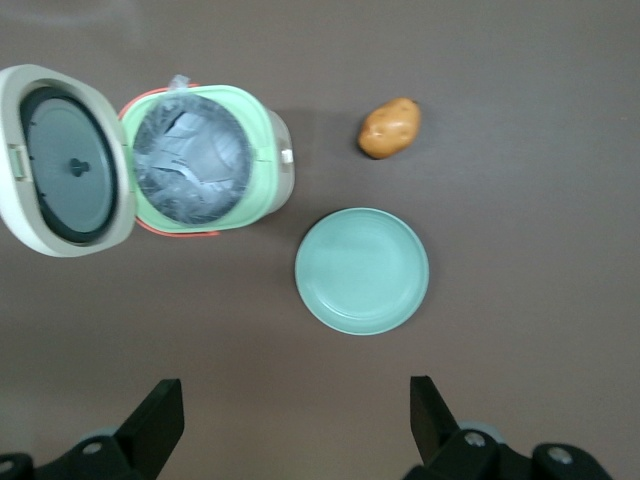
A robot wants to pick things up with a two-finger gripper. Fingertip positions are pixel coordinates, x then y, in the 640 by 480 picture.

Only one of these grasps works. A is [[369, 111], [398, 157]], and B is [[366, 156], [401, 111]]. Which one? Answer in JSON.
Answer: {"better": "A", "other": "finger_hits_object"}

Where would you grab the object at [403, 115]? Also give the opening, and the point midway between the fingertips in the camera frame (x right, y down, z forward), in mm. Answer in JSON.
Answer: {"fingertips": [[375, 102], [403, 158]], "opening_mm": 87, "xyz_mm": [91, -156, 542]}

